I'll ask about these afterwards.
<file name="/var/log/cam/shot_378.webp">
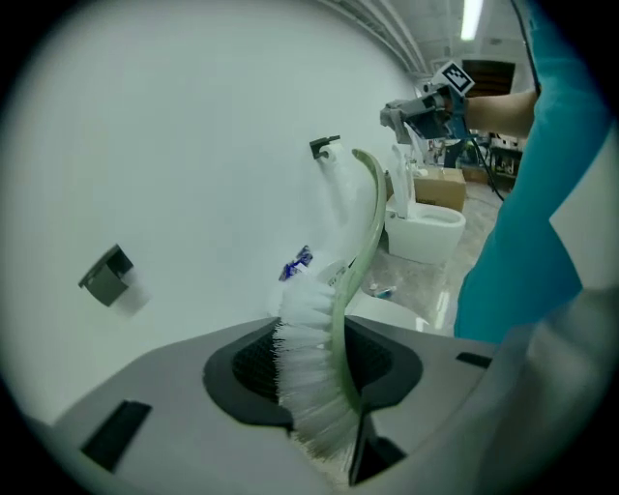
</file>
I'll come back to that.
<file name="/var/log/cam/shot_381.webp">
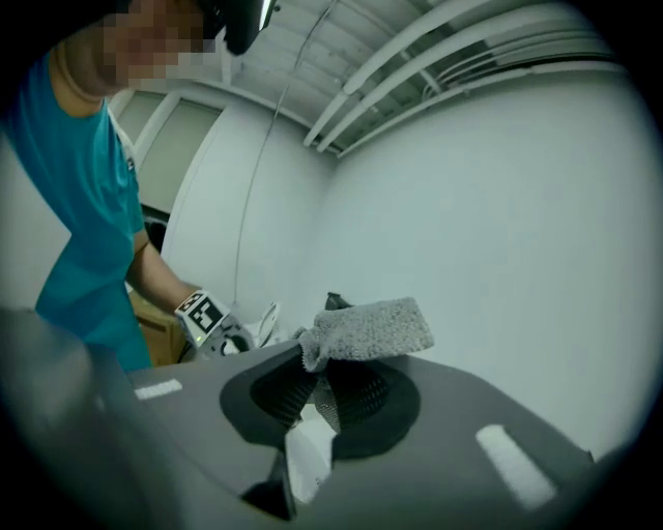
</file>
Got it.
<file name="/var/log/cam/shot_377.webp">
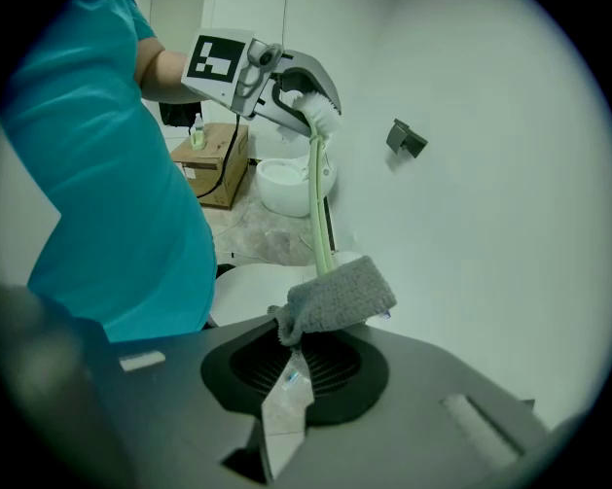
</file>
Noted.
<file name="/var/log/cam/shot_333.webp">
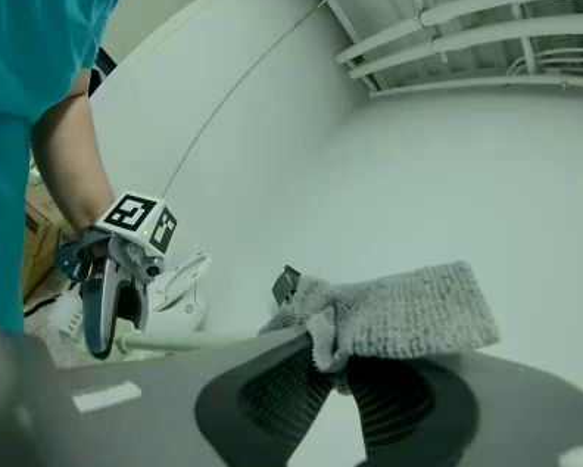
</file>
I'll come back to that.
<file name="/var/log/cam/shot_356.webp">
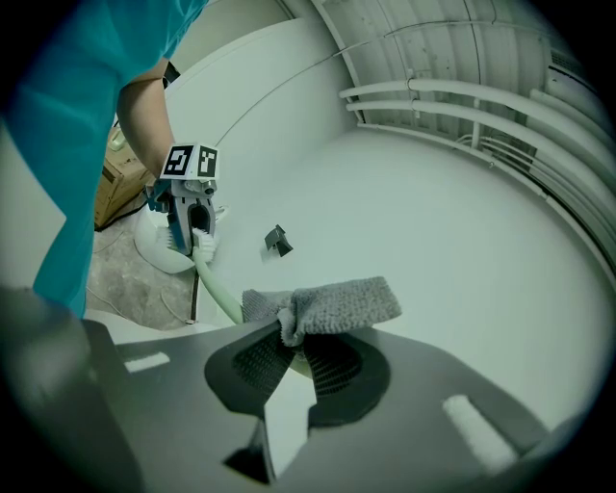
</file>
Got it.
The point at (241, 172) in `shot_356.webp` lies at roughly 58.1 inches from the camera.
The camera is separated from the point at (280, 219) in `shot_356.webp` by 45.3 inches.
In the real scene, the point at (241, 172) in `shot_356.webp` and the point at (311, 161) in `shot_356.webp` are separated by 31.9 inches, point to point.
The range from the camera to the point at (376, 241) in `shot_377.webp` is 31.9 inches.
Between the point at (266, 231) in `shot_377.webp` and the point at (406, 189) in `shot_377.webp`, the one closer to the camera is the point at (406, 189) in `shot_377.webp`.
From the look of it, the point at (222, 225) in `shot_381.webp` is 57.5 inches from the camera.
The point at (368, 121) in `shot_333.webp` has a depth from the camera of 60.2 inches.
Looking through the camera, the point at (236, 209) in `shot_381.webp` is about 59.1 inches away.
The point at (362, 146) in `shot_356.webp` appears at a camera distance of 49.3 inches.
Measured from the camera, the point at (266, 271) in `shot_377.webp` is 27.5 inches away.
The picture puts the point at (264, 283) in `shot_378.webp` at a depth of 29.7 inches.
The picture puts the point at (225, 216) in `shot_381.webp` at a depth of 57.5 inches.
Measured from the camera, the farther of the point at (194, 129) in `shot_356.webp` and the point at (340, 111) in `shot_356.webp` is the point at (340, 111) in `shot_356.webp`.
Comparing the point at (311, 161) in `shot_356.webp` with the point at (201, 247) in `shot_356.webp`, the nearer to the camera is the point at (201, 247) in `shot_356.webp`.
